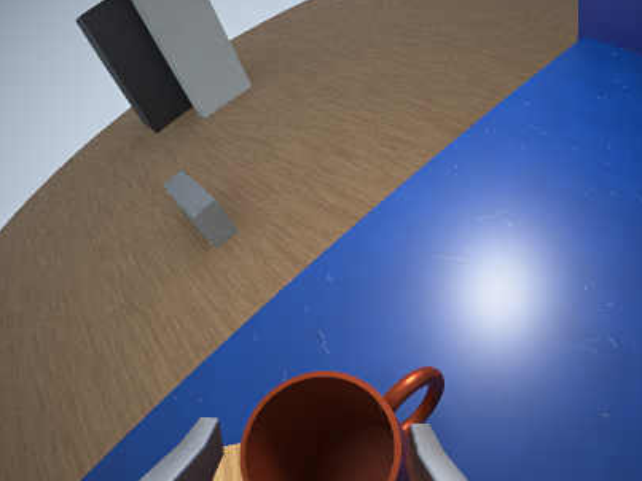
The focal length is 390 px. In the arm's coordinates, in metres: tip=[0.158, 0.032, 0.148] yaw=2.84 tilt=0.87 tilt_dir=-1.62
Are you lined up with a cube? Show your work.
Cube: at (230, 470)
Spot straight below the gripper: (376, 478)
Gap right in the picture: about -0.099 m
Gap up in the picture: about 0.002 m
Picture right, in the arm's axes = (cos(yaw), sin(yaw)) = (cos(2.84), sin(2.84)) = (-0.955, 0.297)
Picture up, in the arm's axes = (-sin(yaw), cos(yaw)) = (-0.297, -0.955)
Move = gap right * picture right + gap up * picture up = -0.099 * (-0.955, 0.297) + 0.002 * (-0.297, -0.955) = (0.094, -0.031) m
Goal = tip + move = (0.158, 0.032) + (0.094, -0.031) = (0.252, 0.001) m
Length of the move = sqrt(0.094^2 + (-0.031)^2) = 0.099 m
Lined up (within 0.02 m)? 0.099 >= 0.02, so no
